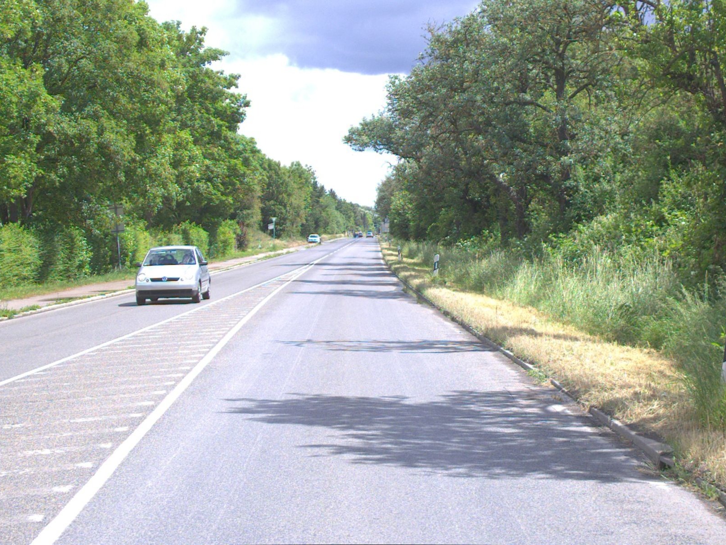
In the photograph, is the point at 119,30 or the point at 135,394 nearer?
the point at 135,394

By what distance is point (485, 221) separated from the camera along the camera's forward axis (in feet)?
252

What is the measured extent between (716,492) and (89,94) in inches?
1868

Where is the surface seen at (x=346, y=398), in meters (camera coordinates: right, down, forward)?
(-0.16, 1.23, 15.28)

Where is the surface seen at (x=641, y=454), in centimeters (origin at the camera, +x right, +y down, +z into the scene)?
(206, 134, 1151)

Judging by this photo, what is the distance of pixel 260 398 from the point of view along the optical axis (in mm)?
15231

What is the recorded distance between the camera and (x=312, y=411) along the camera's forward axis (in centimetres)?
1413

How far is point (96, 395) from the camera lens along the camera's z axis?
50.0ft

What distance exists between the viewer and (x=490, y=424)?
524 inches

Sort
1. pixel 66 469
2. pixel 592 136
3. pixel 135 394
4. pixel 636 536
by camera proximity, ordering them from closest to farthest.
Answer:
pixel 636 536 → pixel 66 469 → pixel 135 394 → pixel 592 136

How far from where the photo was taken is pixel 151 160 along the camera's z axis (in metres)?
58.8

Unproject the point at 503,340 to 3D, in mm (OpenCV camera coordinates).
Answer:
(2051, 993, 22719)

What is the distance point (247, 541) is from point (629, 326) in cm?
1658

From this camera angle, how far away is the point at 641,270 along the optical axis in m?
29.4

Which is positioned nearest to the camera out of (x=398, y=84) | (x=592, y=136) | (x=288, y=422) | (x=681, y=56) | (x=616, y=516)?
(x=616, y=516)

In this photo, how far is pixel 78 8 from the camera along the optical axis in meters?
53.3

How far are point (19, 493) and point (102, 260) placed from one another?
52627 mm

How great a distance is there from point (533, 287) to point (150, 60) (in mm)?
22206

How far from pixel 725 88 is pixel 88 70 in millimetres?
35261

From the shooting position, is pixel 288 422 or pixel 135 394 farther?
pixel 135 394

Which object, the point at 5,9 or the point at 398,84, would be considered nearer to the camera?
the point at 5,9

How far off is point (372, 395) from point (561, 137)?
30336mm

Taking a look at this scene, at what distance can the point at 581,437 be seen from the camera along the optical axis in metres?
12.5
